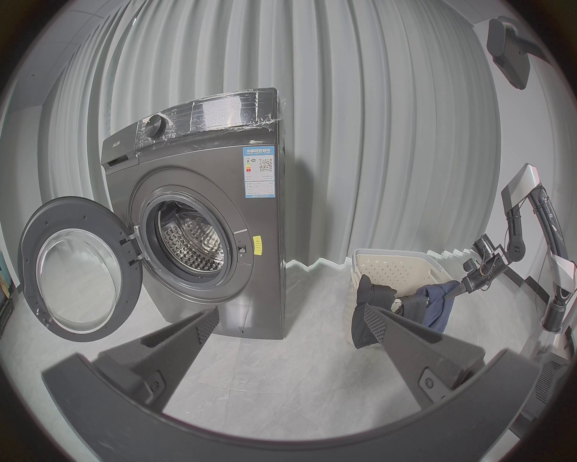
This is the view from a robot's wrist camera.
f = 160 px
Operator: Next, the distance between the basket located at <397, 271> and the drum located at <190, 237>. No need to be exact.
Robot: Roughly 100 cm in a straight line.
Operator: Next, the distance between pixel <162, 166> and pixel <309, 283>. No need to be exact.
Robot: Roughly 91 cm in a straight line.
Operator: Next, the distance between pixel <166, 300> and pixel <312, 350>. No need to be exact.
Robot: Roughly 64 cm in a straight line.
